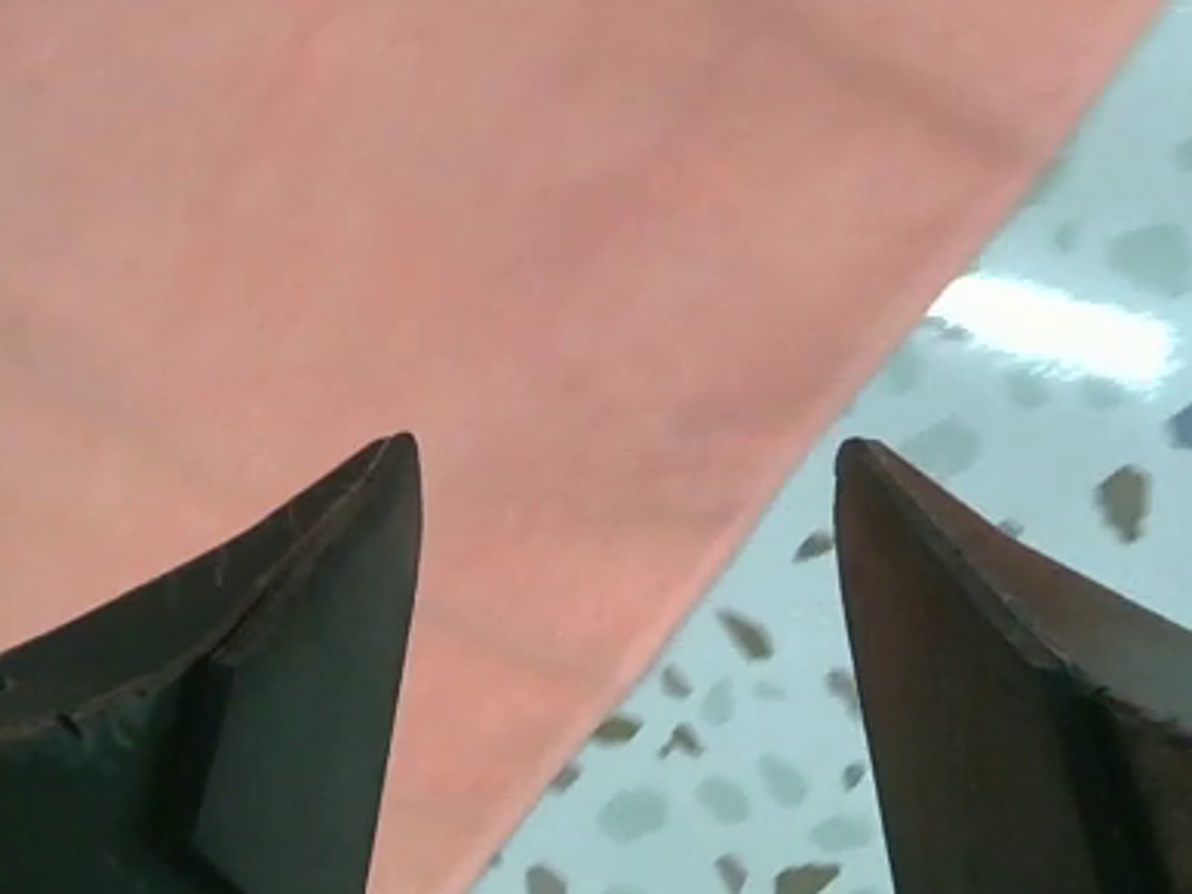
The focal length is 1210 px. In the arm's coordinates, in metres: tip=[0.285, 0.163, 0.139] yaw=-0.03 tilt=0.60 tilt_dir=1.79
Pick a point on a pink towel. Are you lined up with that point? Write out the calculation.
Pink towel: pixel (493, 10)
Going straight down, the gripper lands at: (730, 235)
Offset right in the image ≈ -0.053 m
Offset up in the image ≈ 0.049 m
Image right, in the arm's axes = (cos(yaw), sin(yaw)) = (cos(-0.03), sin(-0.03)) = (1.000, -0.030)
Image up, in the arm's axes = (-sin(yaw), cos(yaw)) = (0.030, 1.000)
Move = offset right × image right + offset up × image up = -0.053 × (1.000, -0.030) + 0.049 × (0.030, 1.000) = (-0.052, 0.051) m
Goal = tip + move = (0.285, 0.163) + (-0.052, 0.051) = (0.233, 0.214) m
Distance to move = √((-0.052)² + 0.051²) = 0.073 m
Lined up (within 0.02 m)? 0.073 ≥ 0.02, so no
